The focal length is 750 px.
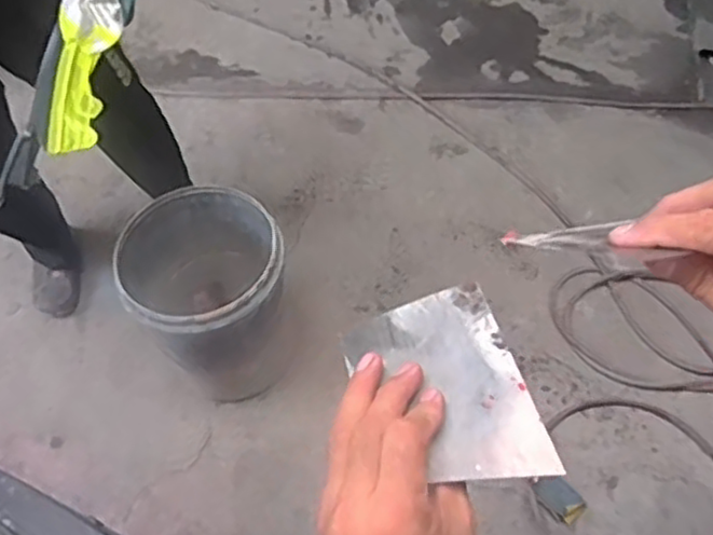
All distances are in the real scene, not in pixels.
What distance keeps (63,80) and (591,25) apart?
5.112 ft

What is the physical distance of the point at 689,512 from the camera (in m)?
1.303

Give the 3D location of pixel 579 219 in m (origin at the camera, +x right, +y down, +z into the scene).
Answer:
(0.508, -0.109, 1.703)

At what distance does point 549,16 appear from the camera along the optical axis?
2.079 meters

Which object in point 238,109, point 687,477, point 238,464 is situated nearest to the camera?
point 687,477

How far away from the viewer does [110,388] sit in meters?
1.539

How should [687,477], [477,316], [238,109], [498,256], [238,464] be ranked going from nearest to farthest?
1. [477,316]
2. [687,477]
3. [238,464]
4. [498,256]
5. [238,109]

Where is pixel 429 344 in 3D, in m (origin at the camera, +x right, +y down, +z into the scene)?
(0.045, 0.048, 0.463)

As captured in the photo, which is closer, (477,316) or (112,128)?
(477,316)

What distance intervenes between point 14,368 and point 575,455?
116.2 centimetres

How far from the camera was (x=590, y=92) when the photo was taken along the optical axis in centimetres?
193.5

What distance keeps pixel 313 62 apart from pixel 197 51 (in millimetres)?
335

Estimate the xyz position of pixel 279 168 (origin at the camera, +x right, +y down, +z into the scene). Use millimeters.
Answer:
(-198, -255, 1922)

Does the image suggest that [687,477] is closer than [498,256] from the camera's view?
Yes

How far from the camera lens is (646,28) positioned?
199.2 centimetres

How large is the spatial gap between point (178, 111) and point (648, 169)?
1188 mm

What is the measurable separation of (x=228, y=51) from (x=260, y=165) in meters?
0.407

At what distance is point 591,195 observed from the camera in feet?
5.675

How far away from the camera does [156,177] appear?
1.550m

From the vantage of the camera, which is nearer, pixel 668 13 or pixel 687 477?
pixel 687 477

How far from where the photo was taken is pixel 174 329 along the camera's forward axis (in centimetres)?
125.0

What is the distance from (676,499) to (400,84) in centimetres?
121.0

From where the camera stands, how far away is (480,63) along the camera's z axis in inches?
79.48
